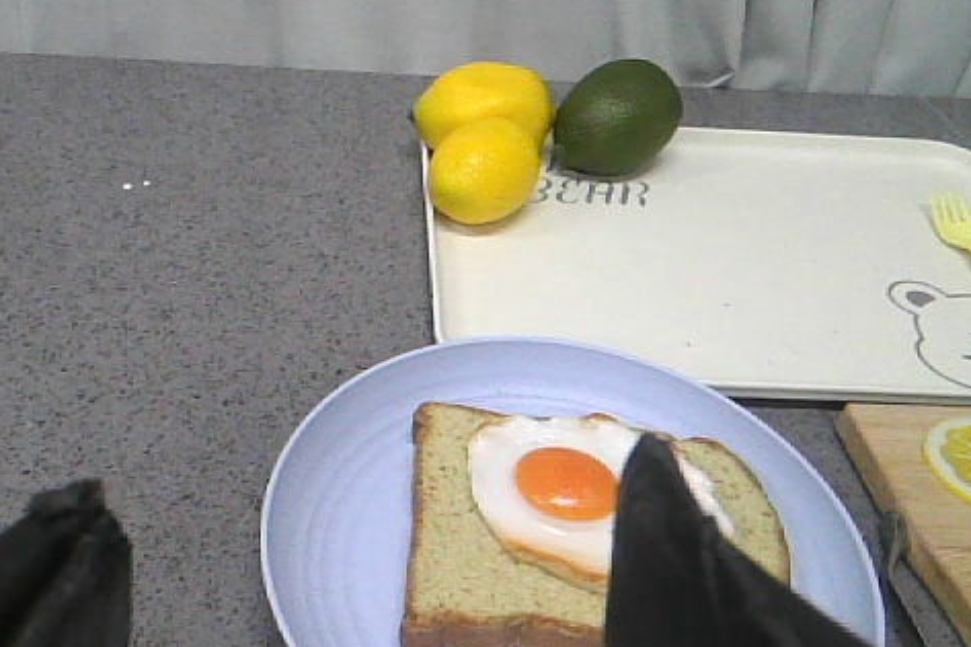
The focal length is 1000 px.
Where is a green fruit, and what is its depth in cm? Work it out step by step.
Pixel: (620, 113)
Opposite edges: (568, 167), (664, 71)
Span in pixels = sqrt((664 - 568)^2 + (167 - 71)^2) = 136 px
Physical span ≈ 8.1 cm
Depth = focal length * physical span / span in pixels = 1000 * 8.1 / 136 = 59.6 cm
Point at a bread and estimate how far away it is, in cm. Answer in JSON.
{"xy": [475, 600], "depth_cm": 35.6}
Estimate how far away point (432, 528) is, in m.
0.38
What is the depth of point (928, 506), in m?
0.42
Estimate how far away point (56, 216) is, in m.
0.57
